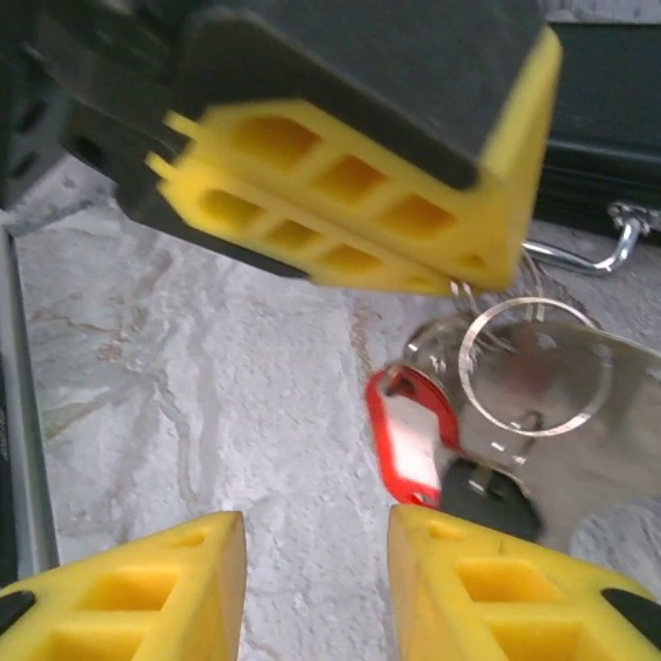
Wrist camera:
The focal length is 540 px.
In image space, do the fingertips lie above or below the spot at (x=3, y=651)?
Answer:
above
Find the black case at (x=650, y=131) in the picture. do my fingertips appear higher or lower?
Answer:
lower
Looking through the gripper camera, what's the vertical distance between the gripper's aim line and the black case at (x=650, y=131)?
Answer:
up: 2 in
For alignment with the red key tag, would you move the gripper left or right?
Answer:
right
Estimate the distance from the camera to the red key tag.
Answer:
5 in
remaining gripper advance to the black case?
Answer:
11 in
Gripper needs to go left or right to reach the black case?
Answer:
right
